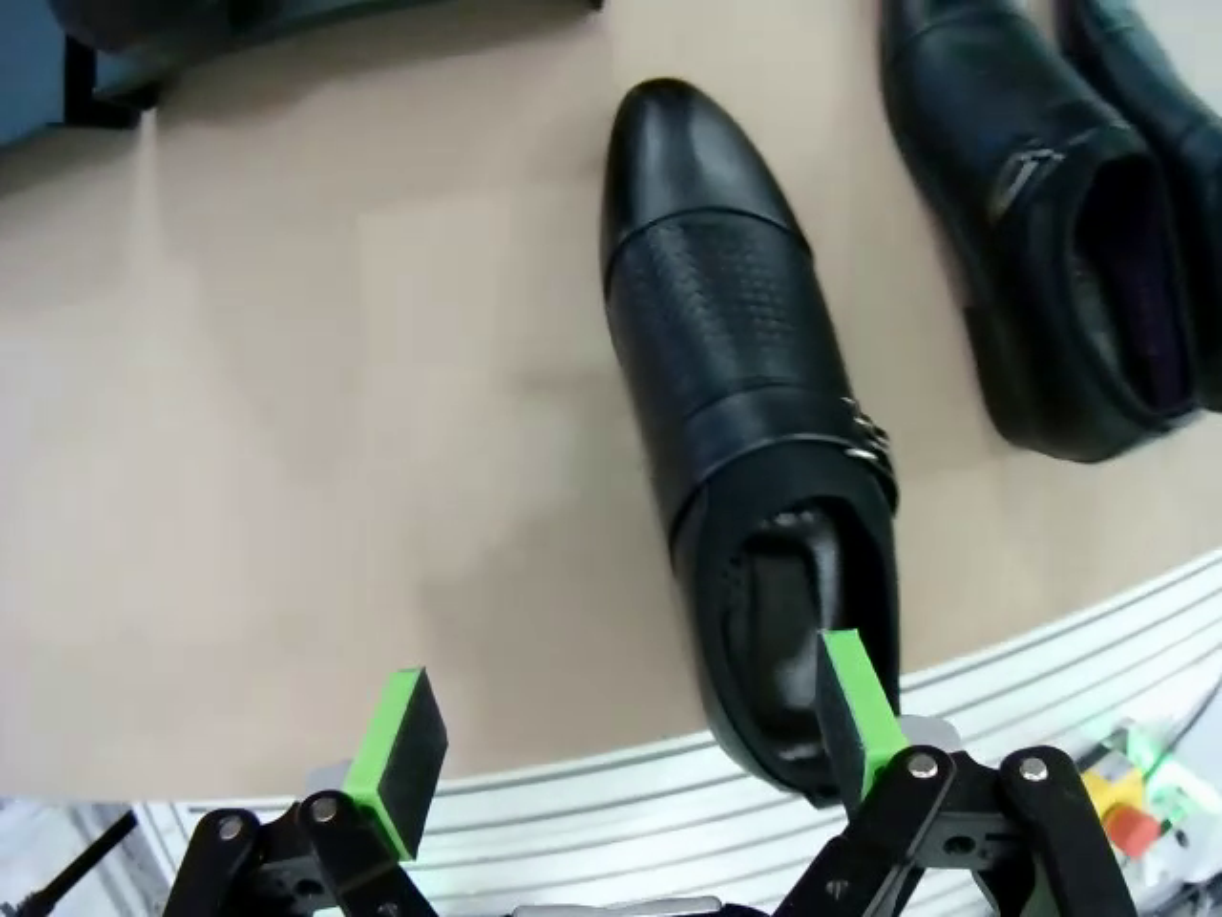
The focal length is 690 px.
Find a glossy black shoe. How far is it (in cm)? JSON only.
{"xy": [774, 482], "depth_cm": 18.9}
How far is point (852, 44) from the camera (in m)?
0.276
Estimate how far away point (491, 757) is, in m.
0.286
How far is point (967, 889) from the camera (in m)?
0.464
